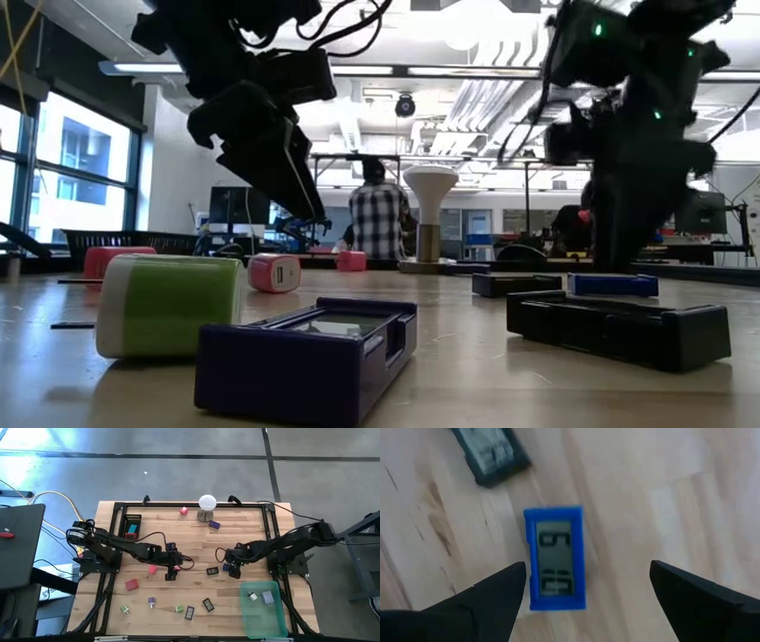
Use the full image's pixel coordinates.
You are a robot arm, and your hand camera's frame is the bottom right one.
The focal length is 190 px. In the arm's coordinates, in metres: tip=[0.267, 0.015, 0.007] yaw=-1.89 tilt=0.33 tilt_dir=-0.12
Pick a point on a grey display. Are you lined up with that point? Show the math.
Grey display: pixel (555, 559)
Spot straight below the gripper: (591, 560)
Offset right in the picture: about -0.023 m
Offset up in the picture: about 0.003 m
Picture right, in the arm's axes = (cos(yaw), sin(yaw)) = (cos(-1.89), sin(-1.89)) = (-0.314, -0.949)
Picture up, in the arm's axes = (-sin(yaw), cos(yaw)) = (0.949, -0.314)
Move = offset right * picture right + offset up * picture up = -0.023 * (-0.314, -0.949) + 0.003 * (0.949, -0.314) = (0.010, 0.021) m
Goal = tip + move = (0.267, 0.015) + (0.010, 0.021) = (0.277, 0.036) m
Distance to move = sqrt(0.010^2 + 0.021^2) = 0.023 m
Lined up (within 0.02 m)? 0.023 >= 0.02, so no
